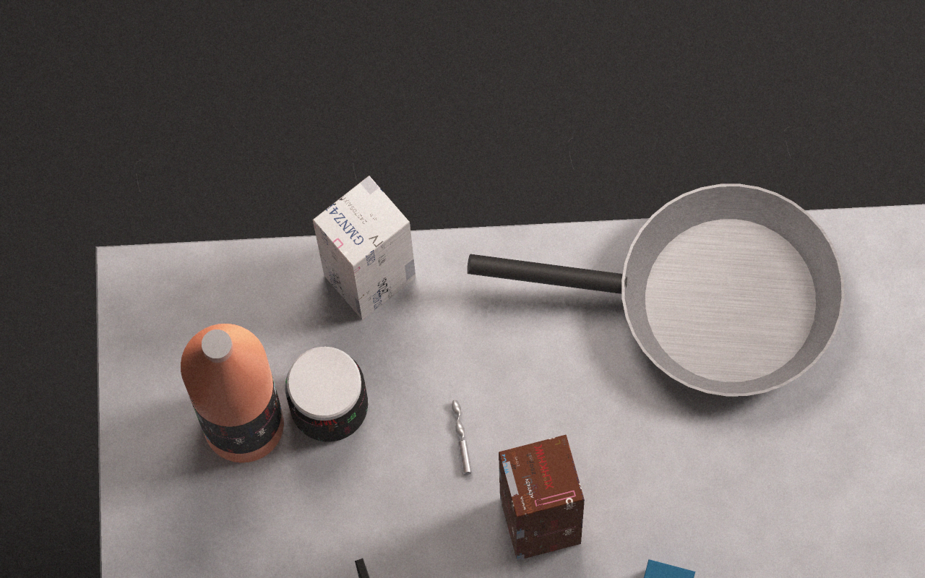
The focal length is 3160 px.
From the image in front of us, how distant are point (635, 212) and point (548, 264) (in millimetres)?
794

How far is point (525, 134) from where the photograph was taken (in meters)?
4.276

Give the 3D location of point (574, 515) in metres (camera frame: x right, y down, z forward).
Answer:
(0.114, 0.232, 3.228)

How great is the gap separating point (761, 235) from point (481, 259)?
0.317 metres

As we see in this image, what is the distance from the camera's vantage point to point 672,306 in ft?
11.289

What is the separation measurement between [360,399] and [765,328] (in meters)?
0.453

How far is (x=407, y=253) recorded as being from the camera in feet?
11.028

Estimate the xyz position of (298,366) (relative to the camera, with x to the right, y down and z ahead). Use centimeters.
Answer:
(-17.3, 8.2, 333.3)

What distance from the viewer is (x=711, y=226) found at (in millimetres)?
3467

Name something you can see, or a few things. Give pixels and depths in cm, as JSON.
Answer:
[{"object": "box", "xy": [365, 247], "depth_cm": 326.5}]

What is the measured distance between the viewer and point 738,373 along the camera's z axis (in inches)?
134.54

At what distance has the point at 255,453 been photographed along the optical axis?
337.6 cm

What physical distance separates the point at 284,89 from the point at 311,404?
3.480 ft

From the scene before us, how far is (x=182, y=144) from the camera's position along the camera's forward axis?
14.045 feet

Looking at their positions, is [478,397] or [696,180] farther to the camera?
[696,180]

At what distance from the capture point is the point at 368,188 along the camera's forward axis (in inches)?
129.29
